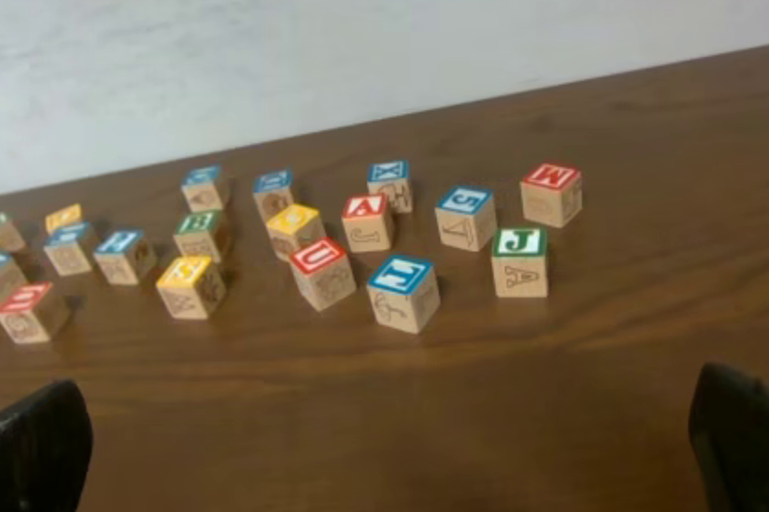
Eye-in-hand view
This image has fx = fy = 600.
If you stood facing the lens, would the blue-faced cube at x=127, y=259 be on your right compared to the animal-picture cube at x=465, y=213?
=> yes
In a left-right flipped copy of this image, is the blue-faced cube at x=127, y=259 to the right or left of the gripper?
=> right
